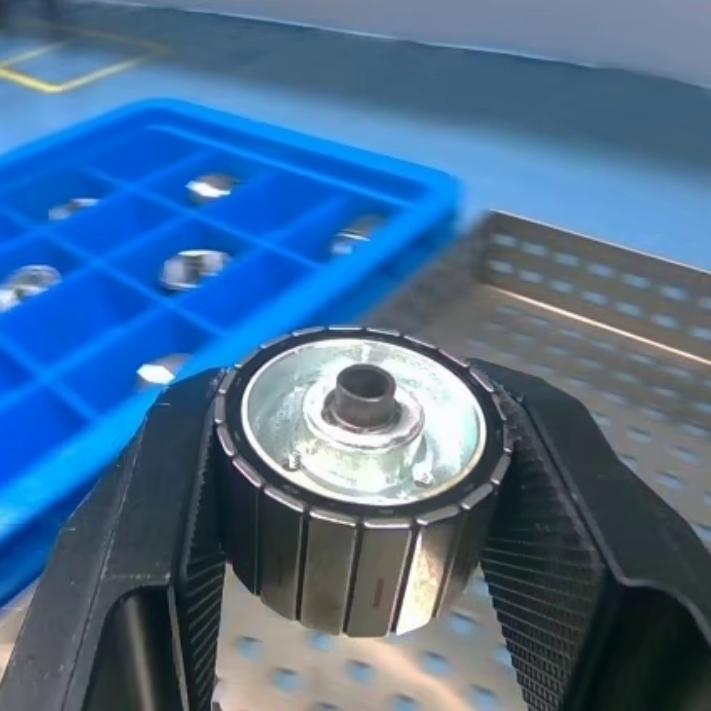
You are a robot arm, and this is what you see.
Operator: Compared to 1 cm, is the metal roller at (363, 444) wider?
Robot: yes
